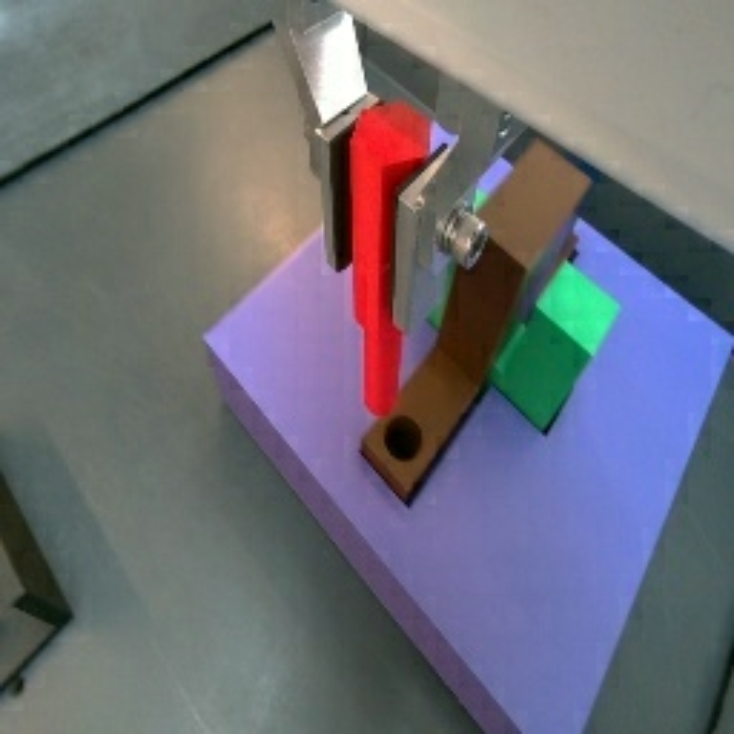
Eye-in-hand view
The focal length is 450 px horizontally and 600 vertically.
(1) Does the camera see the point at column 339, row 422 from a shorter distance than the point at column 184, row 179?
a) No
b) Yes
Solution: b) Yes
(2) Does the camera see the point at column 222, row 239 from a shorter distance than the point at column 161, row 497?
a) No
b) Yes
Solution: a) No
(3) how far apart the point at column 399, row 669 and the point at column 230, row 540
a) 10.9 cm
b) 16.1 cm
Solution: a) 10.9 cm
(4) what's the real distance the point at column 319, row 334 to the point at column 339, row 422
a) 4.4 cm
b) 2.4 cm
Solution: a) 4.4 cm
(5) Depth to the point at column 319, row 334, please.
a) 25.7 cm
b) 38.0 cm
c) 17.4 cm
d) 11.8 cm
Solution: a) 25.7 cm
